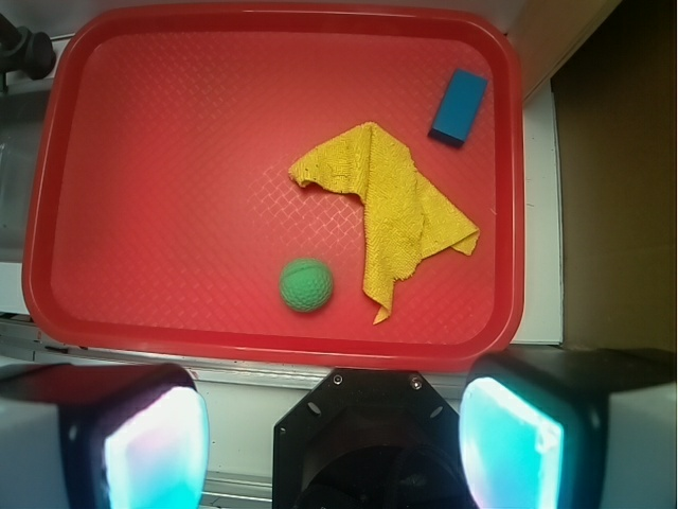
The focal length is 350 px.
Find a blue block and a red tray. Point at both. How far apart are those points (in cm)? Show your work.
Blue block: pixel (459, 105), depth: about 29.0 cm
Red tray: pixel (63, 159), depth: about 30.1 cm
Gap across the image: about 35.4 cm
Depth gap = 30.1 - 29.0 = 1.1 cm
Distance = sqrt(gap across the image^2 + depth gap^2) = sqrt(35.4^2 + 1.1^2) = 35.4 cm
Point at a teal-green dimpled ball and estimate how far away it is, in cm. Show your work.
Pixel: (306, 285)
Opposite edges: (280, 285), (333, 285)
Span in pixels = 333 - 280 = 53 px
Physical span: about 3.9 cm
Depth = focal length * physical span / span in pixels = 350 * 3.9 / 53 = 25.8 cm
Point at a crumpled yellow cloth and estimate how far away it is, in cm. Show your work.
Pixel: (396, 206)
Opposite edges: (324, 143), (418, 265)
Span in pixels = sqrt((418 - 324)^2 + (265 - 143)^2) = 154 px
Physical span: about 12.7 cm
Depth = focal length * physical span / span in pixels = 350 * 12.7 / 154 = 28.9 cm
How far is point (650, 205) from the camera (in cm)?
20.2
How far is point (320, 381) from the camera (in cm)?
28.0
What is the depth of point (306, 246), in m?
0.290
